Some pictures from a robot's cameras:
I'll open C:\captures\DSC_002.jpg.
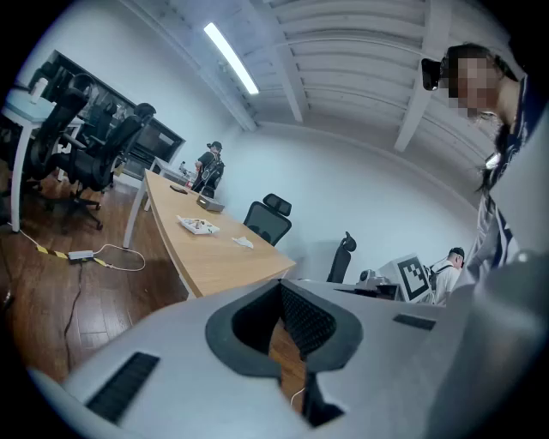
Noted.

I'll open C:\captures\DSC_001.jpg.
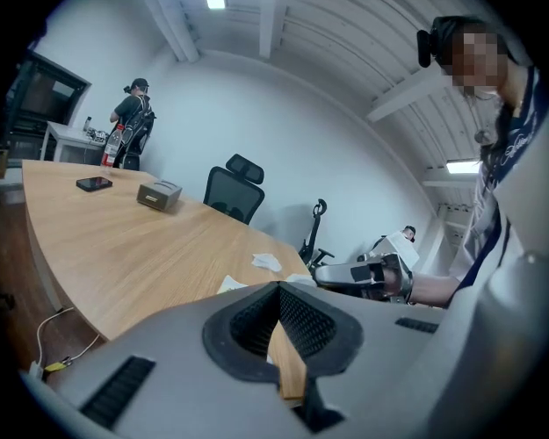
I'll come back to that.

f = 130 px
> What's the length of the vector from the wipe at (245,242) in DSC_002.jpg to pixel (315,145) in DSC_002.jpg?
2.11 m
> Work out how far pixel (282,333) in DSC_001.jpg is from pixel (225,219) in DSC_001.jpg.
0.66 m
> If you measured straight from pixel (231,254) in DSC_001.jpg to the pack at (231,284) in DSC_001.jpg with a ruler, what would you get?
0.15 m
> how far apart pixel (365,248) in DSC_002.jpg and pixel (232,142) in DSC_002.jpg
3.47 m
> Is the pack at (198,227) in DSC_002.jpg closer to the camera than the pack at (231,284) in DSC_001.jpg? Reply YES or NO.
NO
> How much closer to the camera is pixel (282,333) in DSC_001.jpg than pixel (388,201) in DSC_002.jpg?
1.20 m
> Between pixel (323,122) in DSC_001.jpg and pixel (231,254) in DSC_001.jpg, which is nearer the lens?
pixel (231,254) in DSC_001.jpg
